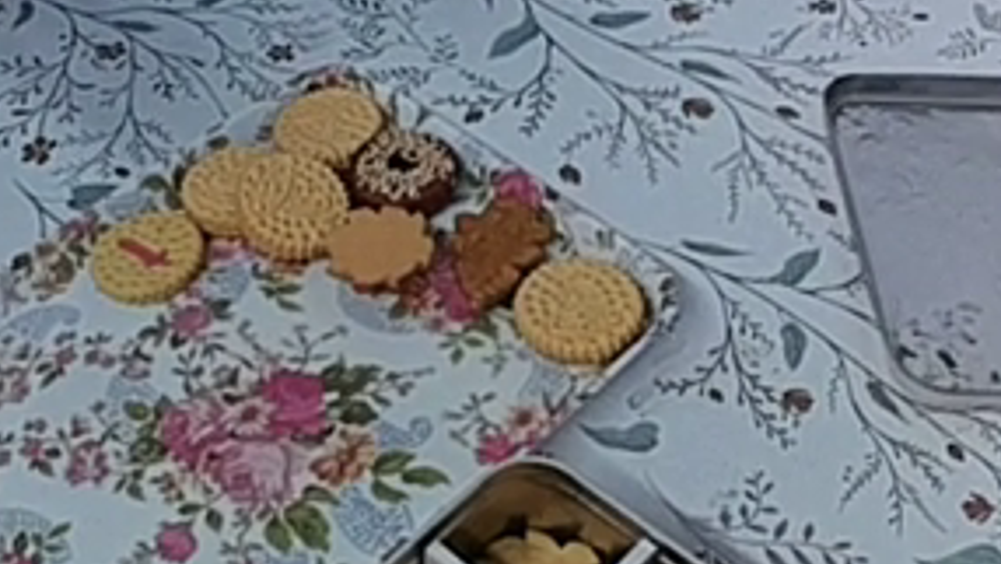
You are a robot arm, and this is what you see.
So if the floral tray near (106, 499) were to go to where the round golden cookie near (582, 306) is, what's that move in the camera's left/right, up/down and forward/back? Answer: 6.6 inches right / 2.7 inches up / 1.6 inches forward
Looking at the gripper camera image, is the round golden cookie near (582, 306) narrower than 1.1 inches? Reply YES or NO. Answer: NO
